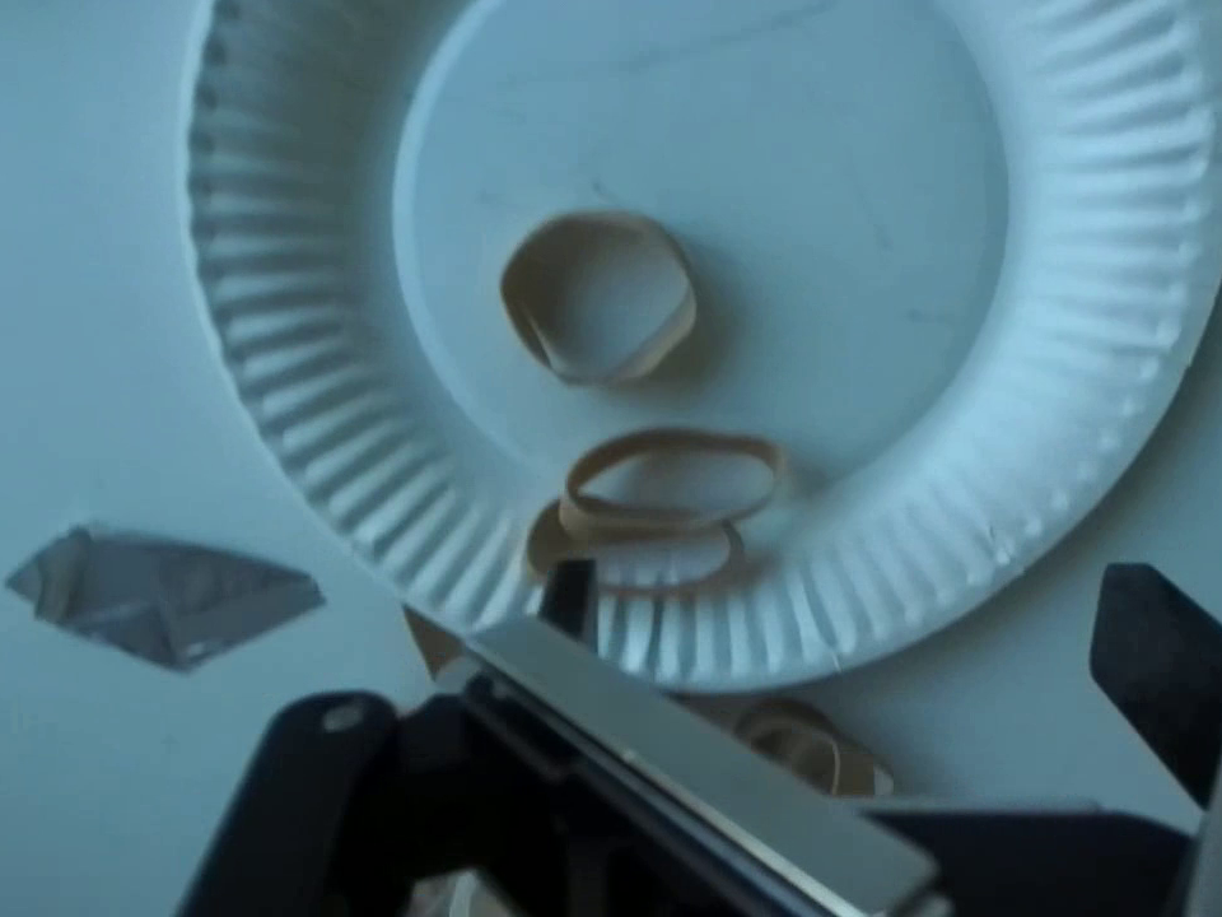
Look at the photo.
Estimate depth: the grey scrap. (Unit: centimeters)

24.0

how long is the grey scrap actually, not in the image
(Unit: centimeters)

6.7

